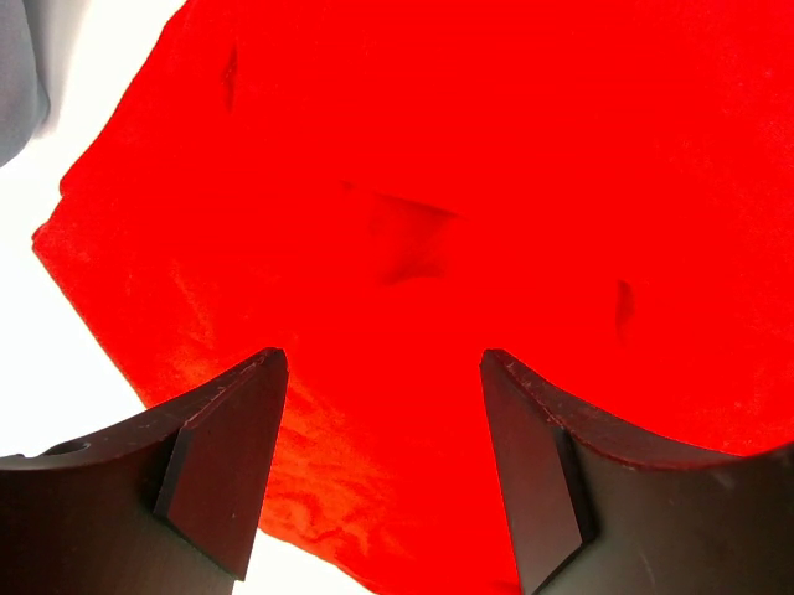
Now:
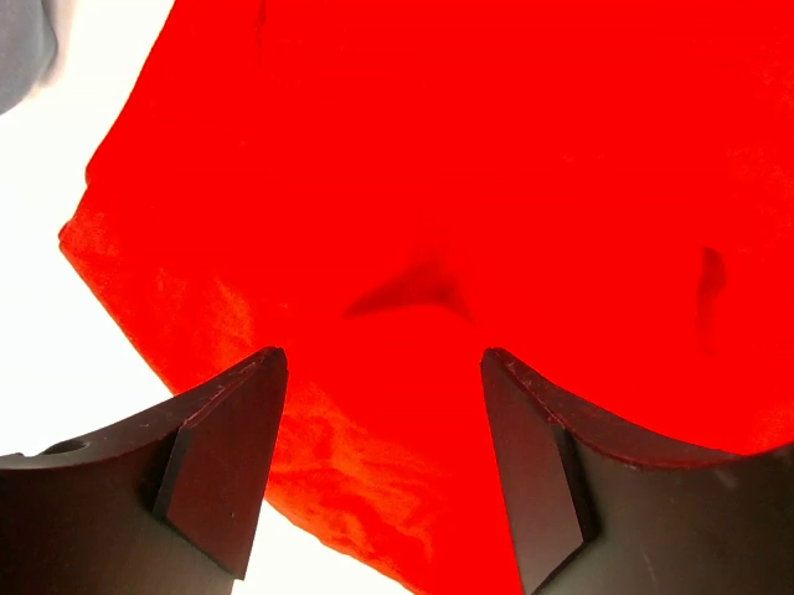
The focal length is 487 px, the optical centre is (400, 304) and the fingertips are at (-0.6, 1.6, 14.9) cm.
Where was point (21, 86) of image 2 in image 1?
[17, 143]
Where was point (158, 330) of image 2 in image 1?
[123, 328]
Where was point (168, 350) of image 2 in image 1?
[132, 348]
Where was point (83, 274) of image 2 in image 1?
[54, 275]
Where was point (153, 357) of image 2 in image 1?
[118, 356]
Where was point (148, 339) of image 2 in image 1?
[113, 337]
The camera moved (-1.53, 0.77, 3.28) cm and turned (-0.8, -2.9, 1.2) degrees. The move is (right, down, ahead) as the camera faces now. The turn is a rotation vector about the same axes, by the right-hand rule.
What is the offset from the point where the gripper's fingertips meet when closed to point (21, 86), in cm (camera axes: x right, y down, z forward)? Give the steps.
Same point in image 1: (17, 143)
Lens distortion: small
With the camera's turn undone = (17, 143) rotated by (0.8, 2.9, -1.2) degrees = (51, 149)
Shift in y = 149 - 86 = 63 px
Pixels from centre = 149 - 304 = -155 px
Depth = (focal length · move down - pixels from centre · move ahead) / shift = (487 · 0.77 - (-155) · 3.28) / 63 = (374.99 - (-508.4)) / 63 = 883.39 / 63 = 14.0 cm
Right of the camera ≈ -11.0 cm
Down from the camera ≈ -6.4 cm
Offset = (right, down, depth) - fingertips = (-11.0, -6.4, 14.0) - (-0.6, 1.6, 14.9) = (-10.4, -8.0, -0.9) cm
Between the fingers? no
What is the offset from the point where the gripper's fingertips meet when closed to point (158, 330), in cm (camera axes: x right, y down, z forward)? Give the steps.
Same point in image 1: (123, 328)
Lens distortion: too large to triangulate
Depth ≈ 18.6 cm
Right of the camera = (x - centre x) · depth / focal length = (158 - 400) · 18.6 / 487 = -9.2 cm
Down from the camera = (y - centre y) · depth / focal length = (330 - 304) · 18.6 / 487 = 1.0 cm
Offset = (right, down, depth) - fingertips = (-9.2, 1.0, 18.6) - (-0.6, 1.6, 14.9) = (-8.6, -0.6, 3.7) cm
Between the fingers? no
